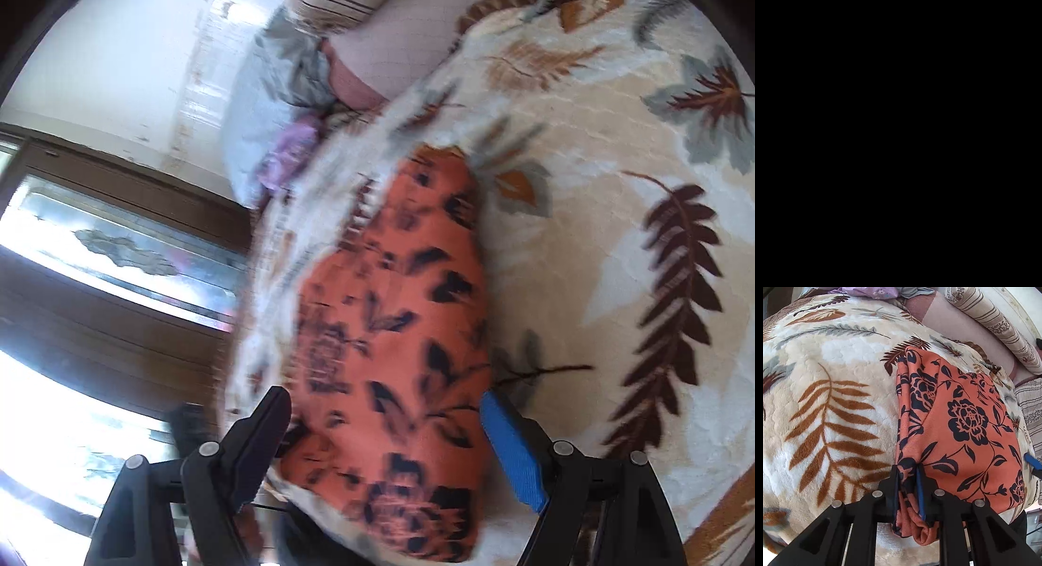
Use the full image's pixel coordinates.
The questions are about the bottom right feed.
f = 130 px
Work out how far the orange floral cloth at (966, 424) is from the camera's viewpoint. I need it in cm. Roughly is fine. 14 centimetres
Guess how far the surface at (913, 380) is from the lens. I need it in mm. 143 millimetres
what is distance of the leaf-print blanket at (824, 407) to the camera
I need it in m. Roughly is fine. 0.11 metres
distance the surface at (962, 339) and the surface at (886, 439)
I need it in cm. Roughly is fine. 62 centimetres
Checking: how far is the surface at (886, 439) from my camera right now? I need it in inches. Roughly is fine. 5 inches
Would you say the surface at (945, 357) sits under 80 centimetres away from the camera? Yes
